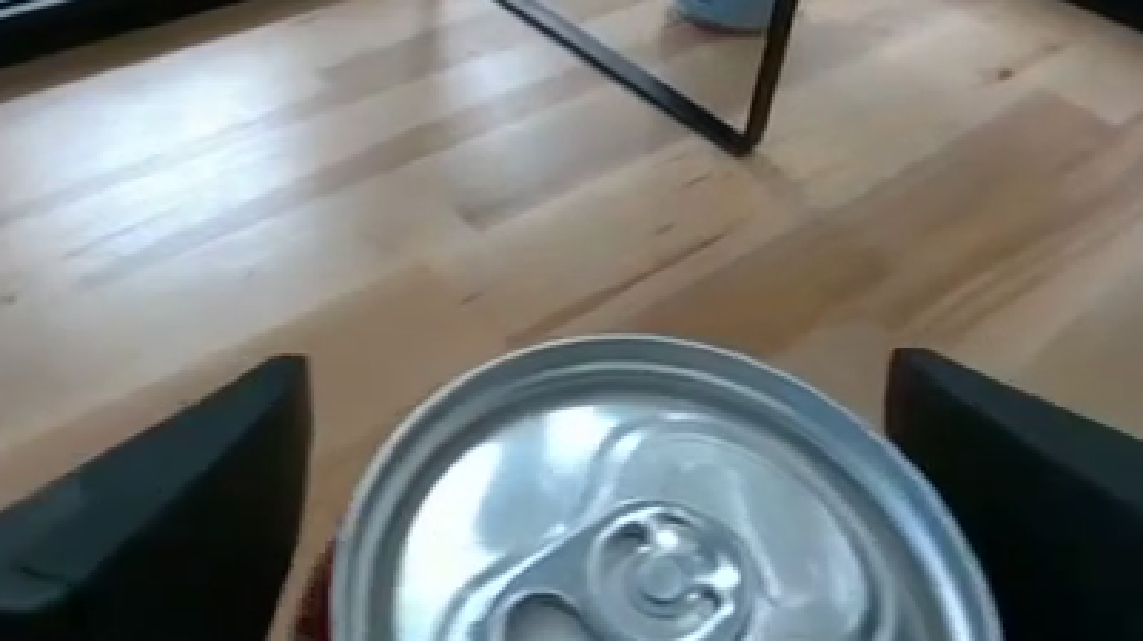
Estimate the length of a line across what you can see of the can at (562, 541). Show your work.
Physical size ≈ 5.3 cm
Edges: (337, 541), (964, 541)
Size in the image = 964 - 337 = 627 px
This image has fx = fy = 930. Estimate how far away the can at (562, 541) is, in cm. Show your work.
Depth = focal length · physical size / size in the image = 930 · 5.3 / 627 = 7.9 cm
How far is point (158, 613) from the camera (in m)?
0.070
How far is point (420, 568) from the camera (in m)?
0.077
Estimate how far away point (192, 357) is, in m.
0.253
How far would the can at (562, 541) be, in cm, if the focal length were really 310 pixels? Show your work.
Depth = focal length · physical size / size in the image = 310 · 5.3 / 627 = 2.6 cm
